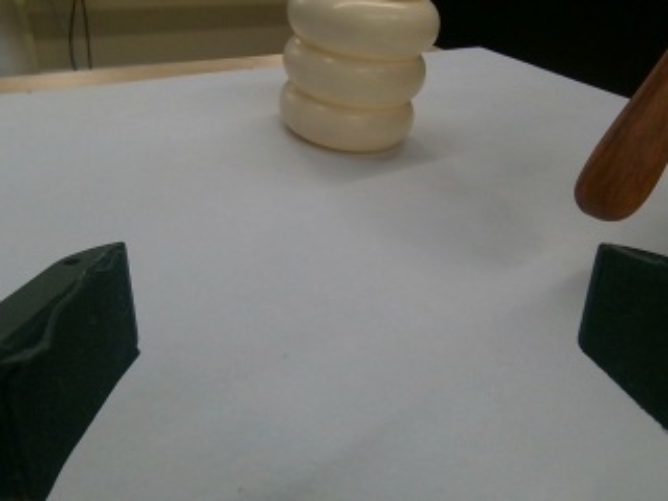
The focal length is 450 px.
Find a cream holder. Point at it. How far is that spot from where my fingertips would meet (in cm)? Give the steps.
Where the fingertips would meet: pixel (349, 258), depth ≈ 11.2 cm
Cream holder: pixel (353, 53), depth ≈ 28.6 cm
Ahead = object depth − fingertip depth = 28.6 − 11.2 = 17.4 cm
Right of the fingertips ≈ 1.8 cm
Down from the fingertips ≈ -12.7 cm
Total distance = √(ahead² + right² + down²) = √(17.4² + 1.8² + (-12.7)²) = 21.6 cm
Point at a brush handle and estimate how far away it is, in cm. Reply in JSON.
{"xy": [627, 161], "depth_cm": 19.7}
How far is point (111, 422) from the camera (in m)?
0.149
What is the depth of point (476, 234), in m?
0.265
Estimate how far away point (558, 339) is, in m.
0.206
